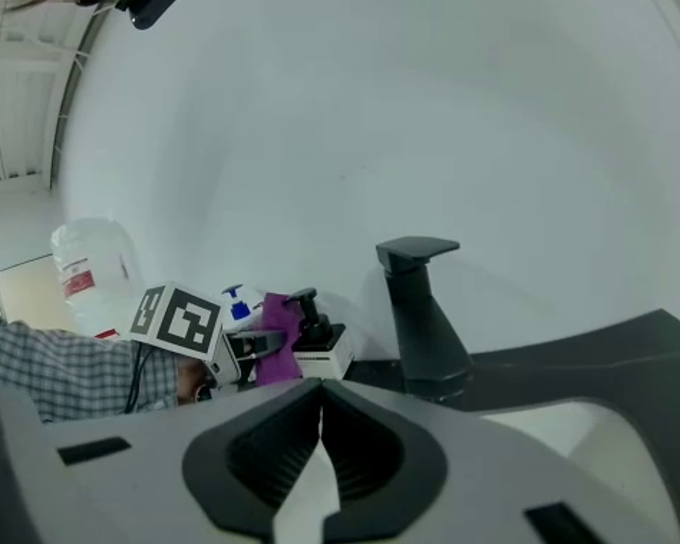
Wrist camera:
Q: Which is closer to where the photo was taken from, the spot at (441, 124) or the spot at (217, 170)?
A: spot at (441, 124)
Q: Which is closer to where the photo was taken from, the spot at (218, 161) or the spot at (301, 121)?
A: spot at (301, 121)
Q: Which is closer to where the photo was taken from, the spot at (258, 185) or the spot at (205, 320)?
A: spot at (205, 320)
